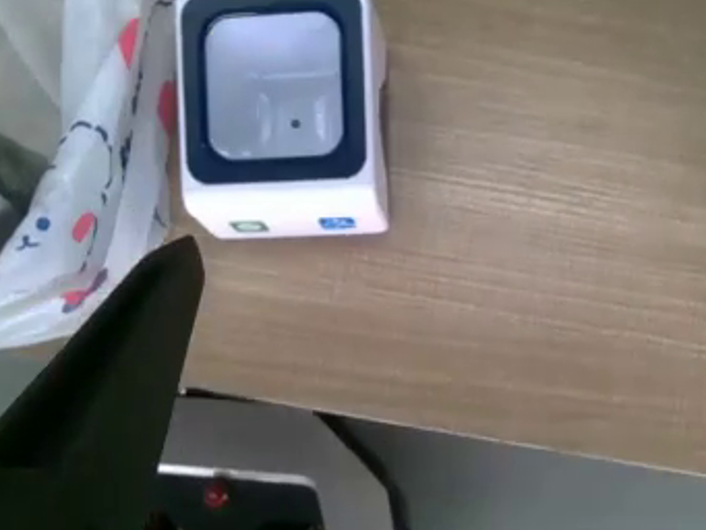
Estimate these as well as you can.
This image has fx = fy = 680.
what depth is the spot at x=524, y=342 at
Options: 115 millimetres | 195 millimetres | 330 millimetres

330 millimetres

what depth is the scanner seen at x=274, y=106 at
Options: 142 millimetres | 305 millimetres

305 millimetres

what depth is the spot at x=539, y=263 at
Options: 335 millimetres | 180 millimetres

335 millimetres

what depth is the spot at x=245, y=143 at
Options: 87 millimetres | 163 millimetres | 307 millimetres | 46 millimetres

307 millimetres

